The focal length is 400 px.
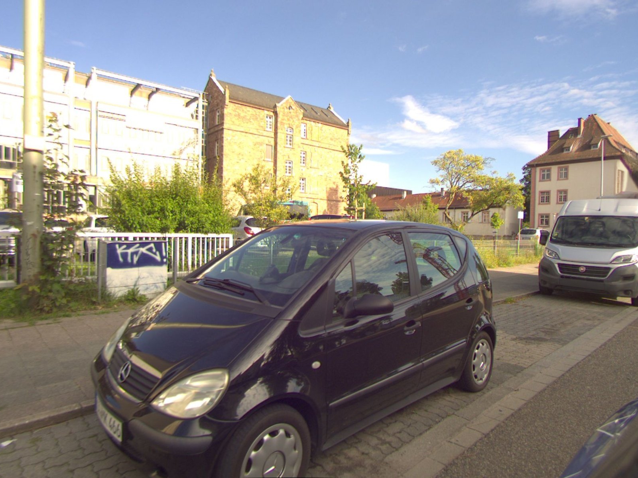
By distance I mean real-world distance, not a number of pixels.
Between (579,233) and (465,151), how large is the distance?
905cm

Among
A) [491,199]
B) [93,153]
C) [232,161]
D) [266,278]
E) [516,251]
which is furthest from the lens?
[232,161]

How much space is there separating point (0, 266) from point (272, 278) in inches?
238

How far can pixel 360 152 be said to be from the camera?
1512 centimetres

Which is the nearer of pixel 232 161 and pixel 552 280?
pixel 552 280

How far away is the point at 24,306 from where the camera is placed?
5616 millimetres

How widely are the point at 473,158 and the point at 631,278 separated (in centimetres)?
1013

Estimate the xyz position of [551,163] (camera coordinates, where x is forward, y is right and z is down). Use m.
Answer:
(60.57, 33.90, -10.72)

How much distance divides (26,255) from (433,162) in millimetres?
16986

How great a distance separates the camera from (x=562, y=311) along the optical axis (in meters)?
8.21

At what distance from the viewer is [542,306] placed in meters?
8.64

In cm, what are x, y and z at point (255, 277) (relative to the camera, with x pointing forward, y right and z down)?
(386, -63, 36)

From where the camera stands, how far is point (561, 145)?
61.3 metres

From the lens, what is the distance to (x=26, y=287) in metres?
5.52

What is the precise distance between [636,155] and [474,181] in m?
53.8

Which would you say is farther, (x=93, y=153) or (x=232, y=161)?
(x=232, y=161)

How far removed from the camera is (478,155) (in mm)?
18225

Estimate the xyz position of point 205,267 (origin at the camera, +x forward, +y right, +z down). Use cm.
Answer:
(334, -98, 24)

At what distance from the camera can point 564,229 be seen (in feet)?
37.7

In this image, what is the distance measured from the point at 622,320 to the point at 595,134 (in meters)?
63.3

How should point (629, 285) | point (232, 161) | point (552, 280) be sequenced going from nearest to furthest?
1. point (629, 285)
2. point (552, 280)
3. point (232, 161)

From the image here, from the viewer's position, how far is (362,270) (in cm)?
441

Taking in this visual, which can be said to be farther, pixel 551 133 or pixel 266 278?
pixel 551 133
